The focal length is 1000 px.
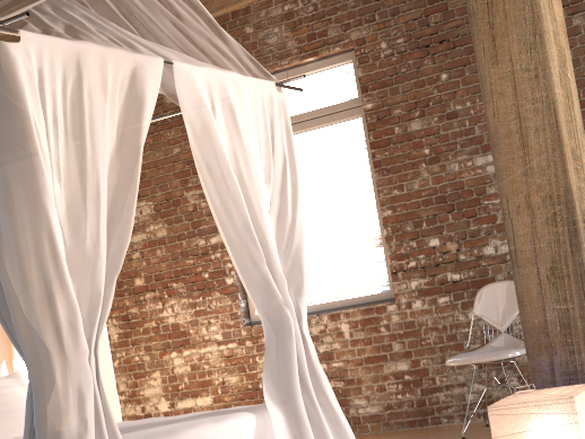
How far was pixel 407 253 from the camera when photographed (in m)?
6.76

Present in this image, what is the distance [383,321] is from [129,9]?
2.92 m

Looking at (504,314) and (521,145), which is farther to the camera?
(504,314)

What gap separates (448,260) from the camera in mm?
6592

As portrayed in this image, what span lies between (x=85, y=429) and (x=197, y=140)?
4.84 ft

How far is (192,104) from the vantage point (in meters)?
4.57

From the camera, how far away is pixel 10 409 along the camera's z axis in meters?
5.85

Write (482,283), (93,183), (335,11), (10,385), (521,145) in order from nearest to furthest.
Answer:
1. (521,145)
2. (93,183)
3. (10,385)
4. (482,283)
5. (335,11)

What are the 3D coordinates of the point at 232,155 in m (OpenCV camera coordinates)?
(-0.28, -0.30, 4.78)

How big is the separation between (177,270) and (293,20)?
82.6 inches

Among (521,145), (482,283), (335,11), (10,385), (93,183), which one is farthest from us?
(335,11)

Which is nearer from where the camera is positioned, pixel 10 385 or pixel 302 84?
pixel 10 385

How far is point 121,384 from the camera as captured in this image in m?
8.16

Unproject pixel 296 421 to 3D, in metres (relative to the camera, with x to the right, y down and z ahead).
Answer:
(0.03, 0.96, 4.76)

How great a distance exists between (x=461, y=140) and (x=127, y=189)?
3026 mm

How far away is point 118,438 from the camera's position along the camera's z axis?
12.5 feet

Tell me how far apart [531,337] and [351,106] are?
3.75 m

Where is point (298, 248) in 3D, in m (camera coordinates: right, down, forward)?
(0.04, 0.15, 5.01)

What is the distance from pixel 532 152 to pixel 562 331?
0.66 m

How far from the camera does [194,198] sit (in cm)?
775

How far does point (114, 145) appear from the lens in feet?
13.6

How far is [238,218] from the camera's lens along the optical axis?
185 inches

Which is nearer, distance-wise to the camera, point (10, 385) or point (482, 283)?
point (10, 385)
